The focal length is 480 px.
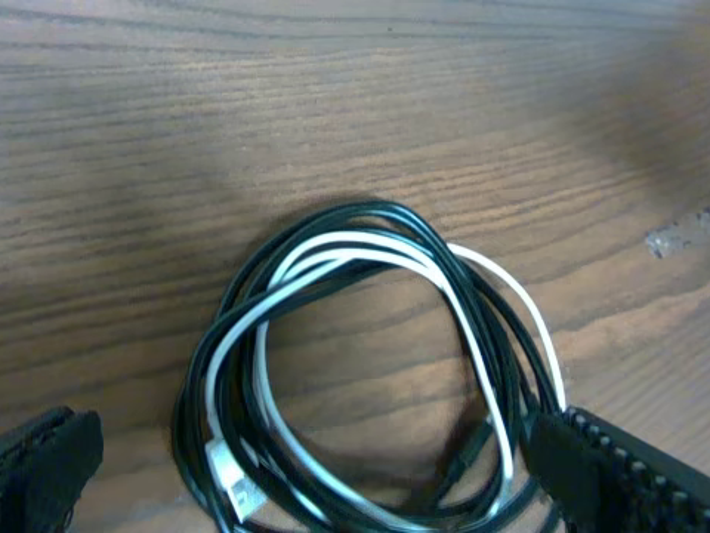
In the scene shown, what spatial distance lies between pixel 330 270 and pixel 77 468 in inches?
4.33

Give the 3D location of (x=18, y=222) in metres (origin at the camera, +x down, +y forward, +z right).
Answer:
(-0.015, 0.155, -0.115)

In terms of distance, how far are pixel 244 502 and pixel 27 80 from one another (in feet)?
0.57

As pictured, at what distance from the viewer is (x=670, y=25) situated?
1.290 ft

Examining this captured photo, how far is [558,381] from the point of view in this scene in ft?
0.71

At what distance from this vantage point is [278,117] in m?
0.21

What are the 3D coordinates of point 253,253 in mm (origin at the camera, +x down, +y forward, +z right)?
(-5, 177, -38)

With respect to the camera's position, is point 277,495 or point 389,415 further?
point 389,415

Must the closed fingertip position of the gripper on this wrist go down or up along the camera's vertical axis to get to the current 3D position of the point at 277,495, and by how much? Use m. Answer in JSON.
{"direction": "down", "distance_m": 0.035}

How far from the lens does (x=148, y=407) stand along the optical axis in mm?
151

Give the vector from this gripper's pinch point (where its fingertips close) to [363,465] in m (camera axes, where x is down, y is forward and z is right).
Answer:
(0.037, 0.077, 0.011)

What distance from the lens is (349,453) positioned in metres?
0.17

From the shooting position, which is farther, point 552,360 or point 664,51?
point 664,51

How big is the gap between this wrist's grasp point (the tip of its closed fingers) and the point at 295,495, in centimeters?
6.0

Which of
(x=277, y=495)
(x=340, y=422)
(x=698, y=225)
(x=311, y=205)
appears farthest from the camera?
(x=698, y=225)

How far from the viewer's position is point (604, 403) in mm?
225

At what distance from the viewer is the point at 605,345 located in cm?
23.9

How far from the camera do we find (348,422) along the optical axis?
0.17 m

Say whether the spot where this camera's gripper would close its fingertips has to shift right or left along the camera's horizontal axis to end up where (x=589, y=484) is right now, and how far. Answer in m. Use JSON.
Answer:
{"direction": "right", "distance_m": 0.045}

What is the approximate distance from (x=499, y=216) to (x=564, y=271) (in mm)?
43

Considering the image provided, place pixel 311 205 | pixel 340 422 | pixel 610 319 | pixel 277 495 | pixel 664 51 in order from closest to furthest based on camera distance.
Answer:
pixel 277 495
pixel 340 422
pixel 311 205
pixel 610 319
pixel 664 51

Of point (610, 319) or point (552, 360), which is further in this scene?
point (610, 319)

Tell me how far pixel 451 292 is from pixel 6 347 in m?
0.16

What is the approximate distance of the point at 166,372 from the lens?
157 mm

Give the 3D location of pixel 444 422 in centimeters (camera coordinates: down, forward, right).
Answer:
(6.1, 19.1, 3.5)

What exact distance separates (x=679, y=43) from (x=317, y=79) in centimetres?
32.2

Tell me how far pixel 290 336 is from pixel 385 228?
0.06 m
